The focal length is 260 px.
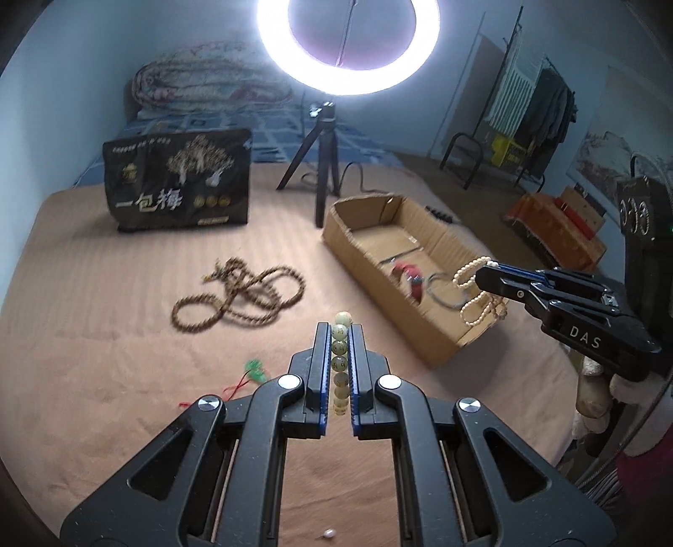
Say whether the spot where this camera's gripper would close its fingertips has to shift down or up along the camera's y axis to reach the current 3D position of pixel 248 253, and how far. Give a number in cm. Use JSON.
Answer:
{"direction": "up", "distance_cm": 5.2}

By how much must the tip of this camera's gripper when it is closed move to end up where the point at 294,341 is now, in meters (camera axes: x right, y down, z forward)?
(-0.047, 0.047, 0.139)

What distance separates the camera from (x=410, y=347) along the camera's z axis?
0.970ft

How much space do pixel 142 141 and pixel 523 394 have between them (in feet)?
2.125

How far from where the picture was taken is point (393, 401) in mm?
73

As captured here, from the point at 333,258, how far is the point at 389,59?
1.047ft

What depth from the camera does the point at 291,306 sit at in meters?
0.301

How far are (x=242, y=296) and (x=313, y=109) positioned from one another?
0.293 m

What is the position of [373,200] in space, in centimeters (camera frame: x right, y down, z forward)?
(5.9, -10.6, 41.3)

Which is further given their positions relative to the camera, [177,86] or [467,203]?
[467,203]

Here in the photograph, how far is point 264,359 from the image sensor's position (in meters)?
0.246

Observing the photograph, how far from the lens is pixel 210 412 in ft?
0.203

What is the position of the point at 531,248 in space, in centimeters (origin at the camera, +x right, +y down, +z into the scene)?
(129.2, -11.2, 138.0)

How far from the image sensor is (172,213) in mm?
323

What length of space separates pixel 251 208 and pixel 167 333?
0.846ft

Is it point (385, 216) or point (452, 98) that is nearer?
point (385, 216)

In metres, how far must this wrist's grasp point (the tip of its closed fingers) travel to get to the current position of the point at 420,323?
0.164

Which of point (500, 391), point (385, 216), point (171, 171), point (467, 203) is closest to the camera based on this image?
point (500, 391)

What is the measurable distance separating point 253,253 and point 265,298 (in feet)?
0.261

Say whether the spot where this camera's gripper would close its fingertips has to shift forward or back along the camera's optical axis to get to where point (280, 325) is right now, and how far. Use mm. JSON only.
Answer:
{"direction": "forward", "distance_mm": 149}

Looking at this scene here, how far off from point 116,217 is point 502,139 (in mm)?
2422

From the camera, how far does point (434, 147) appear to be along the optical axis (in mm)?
2023

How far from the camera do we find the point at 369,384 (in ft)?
0.263

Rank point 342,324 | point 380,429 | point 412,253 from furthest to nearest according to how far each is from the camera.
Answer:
point 412,253, point 342,324, point 380,429

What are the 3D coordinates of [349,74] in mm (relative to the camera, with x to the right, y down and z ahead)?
(18, -280, 305)

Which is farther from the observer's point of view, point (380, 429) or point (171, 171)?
point (171, 171)

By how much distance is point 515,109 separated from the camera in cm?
142.6
